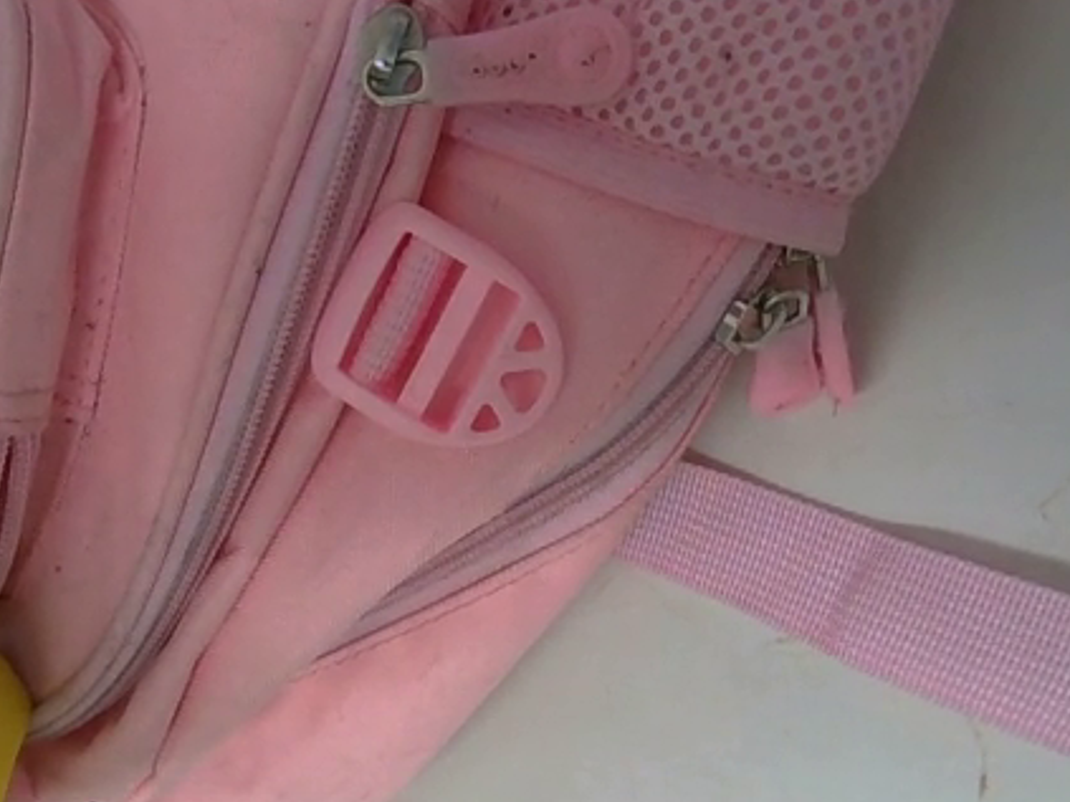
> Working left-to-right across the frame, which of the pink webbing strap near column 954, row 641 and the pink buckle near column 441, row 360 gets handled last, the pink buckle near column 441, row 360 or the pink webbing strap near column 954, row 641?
the pink webbing strap
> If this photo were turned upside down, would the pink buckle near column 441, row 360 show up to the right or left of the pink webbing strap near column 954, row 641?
right
